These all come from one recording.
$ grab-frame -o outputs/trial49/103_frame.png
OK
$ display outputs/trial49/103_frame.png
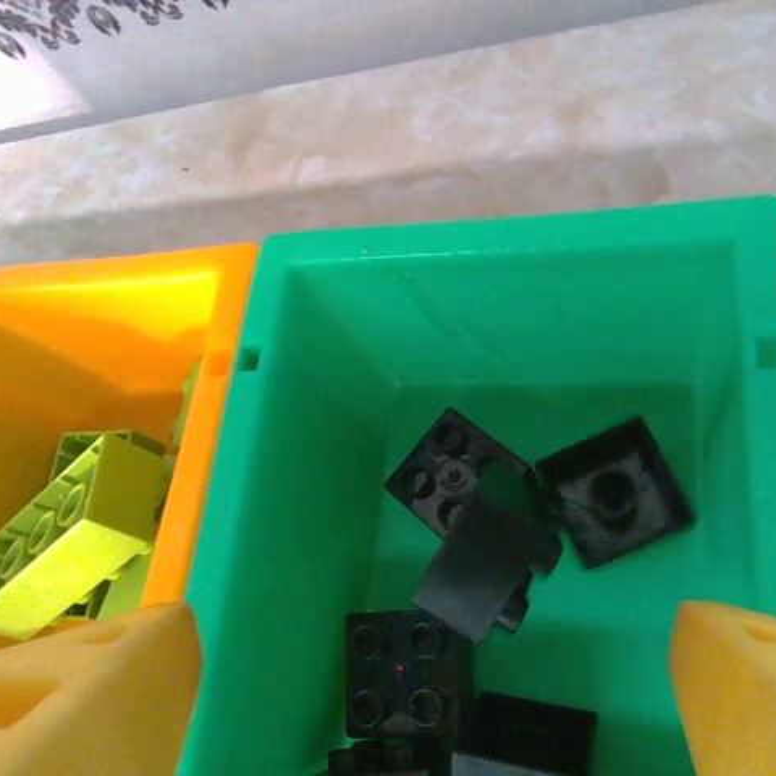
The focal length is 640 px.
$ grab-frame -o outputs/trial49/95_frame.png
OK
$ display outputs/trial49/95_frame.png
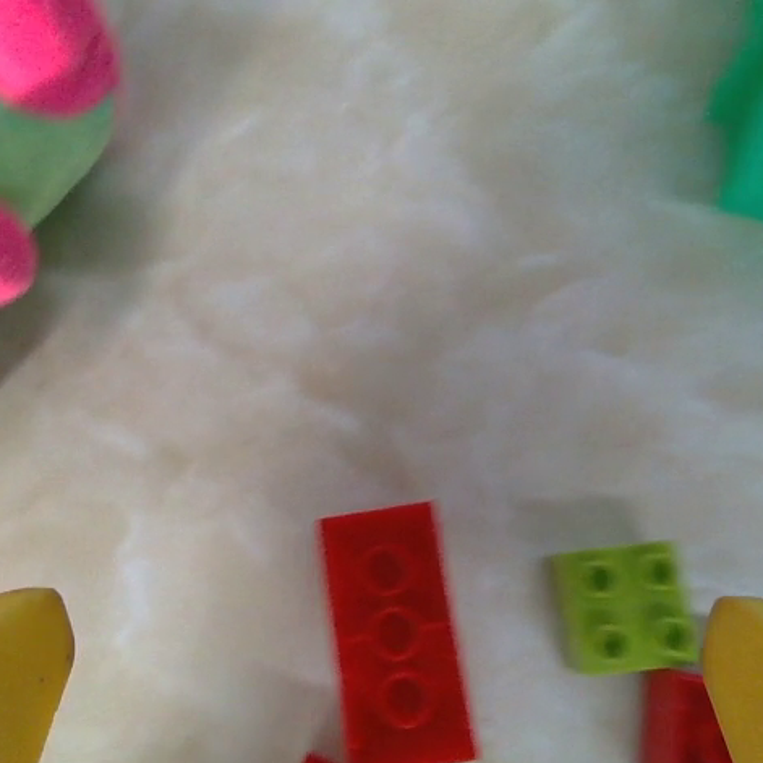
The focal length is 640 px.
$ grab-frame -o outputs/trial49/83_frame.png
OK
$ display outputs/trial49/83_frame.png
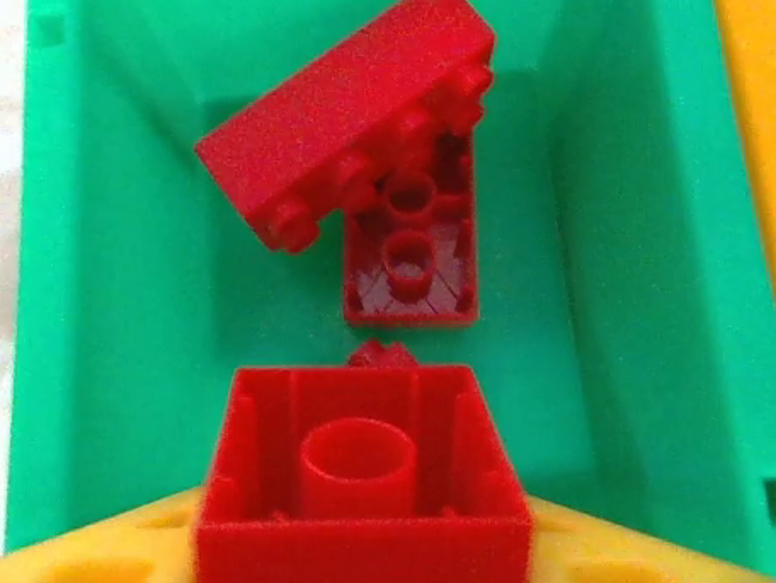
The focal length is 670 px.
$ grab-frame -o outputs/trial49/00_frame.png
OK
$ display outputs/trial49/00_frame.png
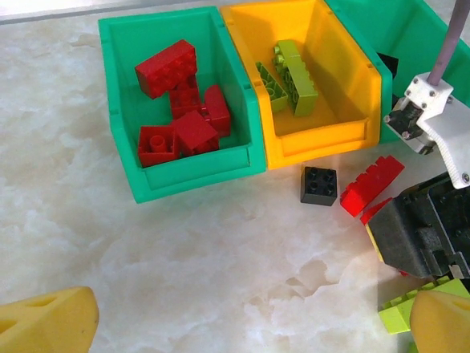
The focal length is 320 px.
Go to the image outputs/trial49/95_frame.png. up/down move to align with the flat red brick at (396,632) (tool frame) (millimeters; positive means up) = -56
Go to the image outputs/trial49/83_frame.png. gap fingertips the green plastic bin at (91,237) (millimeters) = 67
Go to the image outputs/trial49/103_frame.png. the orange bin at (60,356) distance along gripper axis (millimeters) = 139
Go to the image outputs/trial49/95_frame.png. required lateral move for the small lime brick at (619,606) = right
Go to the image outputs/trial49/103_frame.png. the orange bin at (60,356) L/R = left
